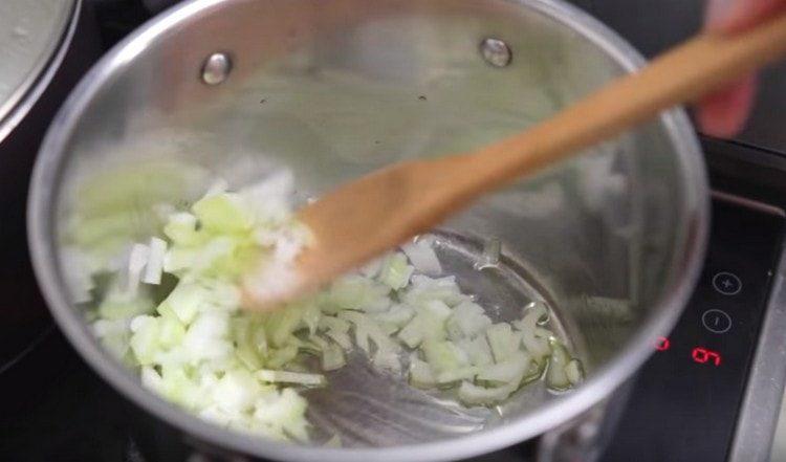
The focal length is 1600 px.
| measured depth of the red digital display at (x=695, y=353) | 44.3 cm |
| measured depth of the diced vegetable pile at (x=327, y=325) | 47.7 cm |
| measured depth of pixel (x=253, y=345) | 46.1 cm |
| measured depth of the white onion piece at (x=290, y=377) | 45.9 cm |
| measured depth of pixel (x=630, y=224) | 44.3 cm |
| measured depth of pixel (x=59, y=3) | 42.0 cm |
